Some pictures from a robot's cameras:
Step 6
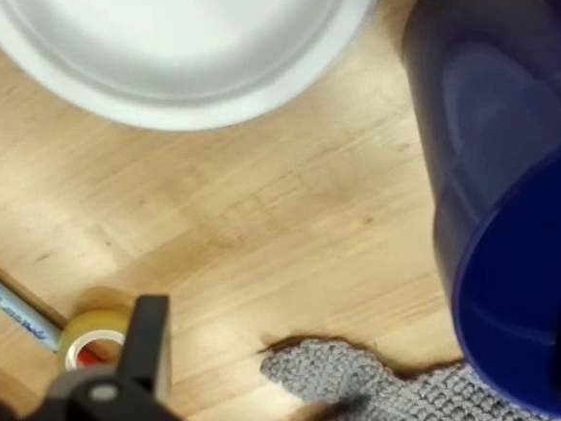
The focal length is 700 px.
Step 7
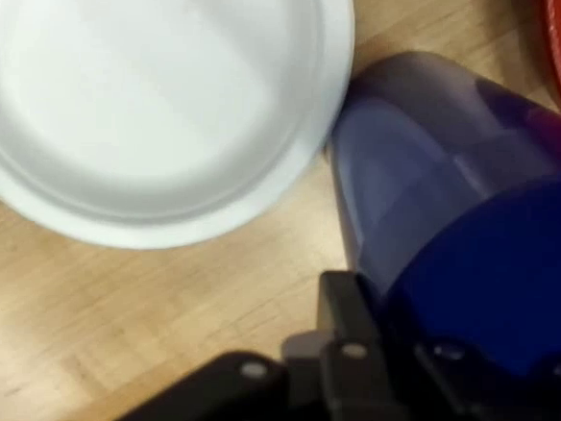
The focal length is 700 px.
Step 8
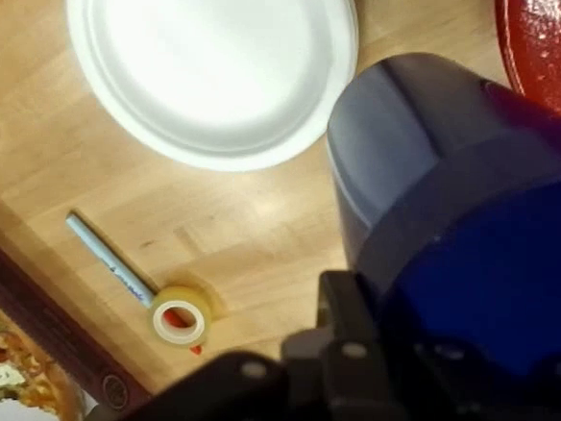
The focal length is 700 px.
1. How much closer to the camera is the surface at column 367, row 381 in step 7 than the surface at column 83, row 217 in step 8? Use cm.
37.0 cm
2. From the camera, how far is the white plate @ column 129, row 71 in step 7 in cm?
26.1 cm
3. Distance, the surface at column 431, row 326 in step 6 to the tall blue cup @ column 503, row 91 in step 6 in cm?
20.8 cm
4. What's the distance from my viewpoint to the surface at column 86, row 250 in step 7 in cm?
29.6 cm
